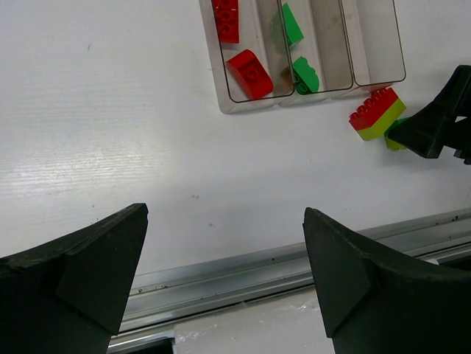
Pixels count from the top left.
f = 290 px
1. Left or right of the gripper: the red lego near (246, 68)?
right
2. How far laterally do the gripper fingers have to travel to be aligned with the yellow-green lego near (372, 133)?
right: 19.0 cm
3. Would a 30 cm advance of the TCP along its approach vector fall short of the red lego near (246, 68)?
no
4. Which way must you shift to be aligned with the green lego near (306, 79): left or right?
right
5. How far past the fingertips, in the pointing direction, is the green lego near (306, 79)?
24.2 cm
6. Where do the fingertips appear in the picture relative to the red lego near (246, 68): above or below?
below
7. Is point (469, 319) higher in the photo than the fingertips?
no
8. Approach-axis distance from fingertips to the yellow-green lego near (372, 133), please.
21.8 cm
